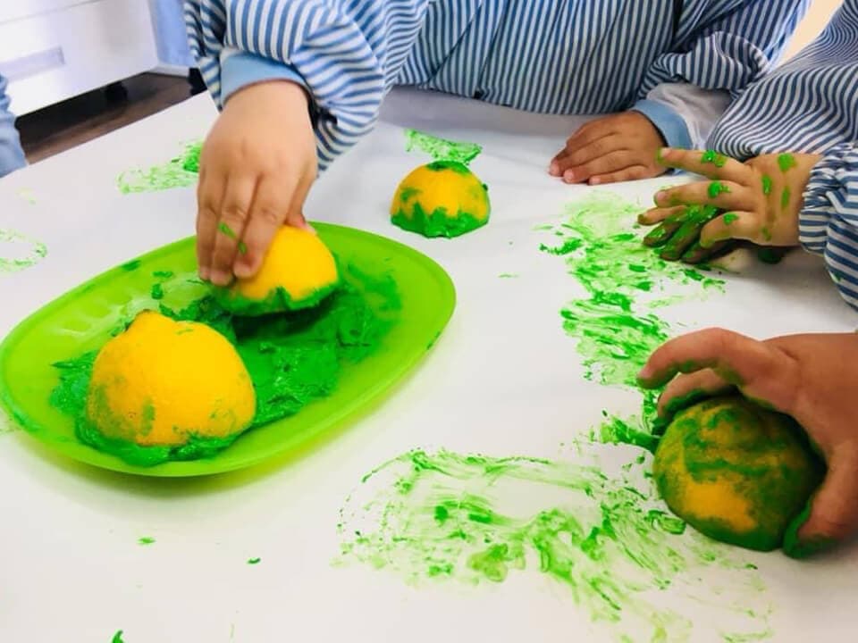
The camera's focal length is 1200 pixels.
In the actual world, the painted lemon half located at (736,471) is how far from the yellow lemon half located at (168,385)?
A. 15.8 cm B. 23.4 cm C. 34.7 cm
B. 23.4 cm
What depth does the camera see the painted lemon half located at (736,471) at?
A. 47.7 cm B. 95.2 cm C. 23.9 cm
A. 47.7 cm
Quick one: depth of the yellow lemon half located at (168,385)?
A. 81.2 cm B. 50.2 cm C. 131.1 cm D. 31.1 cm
B. 50.2 cm
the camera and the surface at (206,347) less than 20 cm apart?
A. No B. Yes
A. No
